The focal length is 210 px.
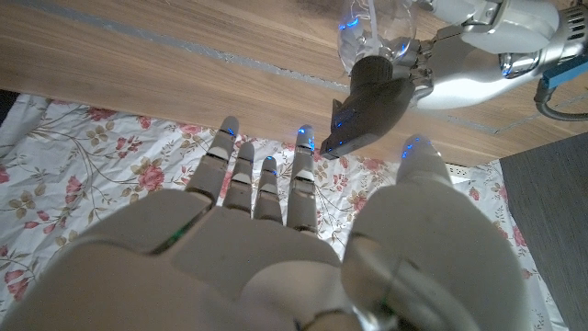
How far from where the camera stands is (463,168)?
30.97 inches

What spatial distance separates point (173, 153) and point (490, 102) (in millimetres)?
744

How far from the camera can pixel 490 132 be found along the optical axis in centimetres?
55.5

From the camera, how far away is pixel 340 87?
0.411 metres

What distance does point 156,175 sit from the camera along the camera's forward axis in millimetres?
501

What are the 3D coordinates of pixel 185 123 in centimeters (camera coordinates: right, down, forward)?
(-30.0, -12.0, 54.7)

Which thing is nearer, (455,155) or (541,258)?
(455,155)

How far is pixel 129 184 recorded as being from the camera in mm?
480

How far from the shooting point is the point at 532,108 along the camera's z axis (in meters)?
0.461

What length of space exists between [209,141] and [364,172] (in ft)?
1.603

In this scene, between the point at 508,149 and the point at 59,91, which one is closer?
the point at 59,91

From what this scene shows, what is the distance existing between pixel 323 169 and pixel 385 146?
20.4 cm

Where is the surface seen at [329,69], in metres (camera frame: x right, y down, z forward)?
(0.057, -0.171, 0.369)

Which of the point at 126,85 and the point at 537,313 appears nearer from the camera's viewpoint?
the point at 126,85

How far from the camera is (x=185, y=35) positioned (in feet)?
1.031

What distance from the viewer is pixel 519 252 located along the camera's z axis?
74.9 centimetres

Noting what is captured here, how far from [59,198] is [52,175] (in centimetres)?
5.1

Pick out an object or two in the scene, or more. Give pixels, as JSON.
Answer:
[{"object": "black sprayer", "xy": [369, 106]}]
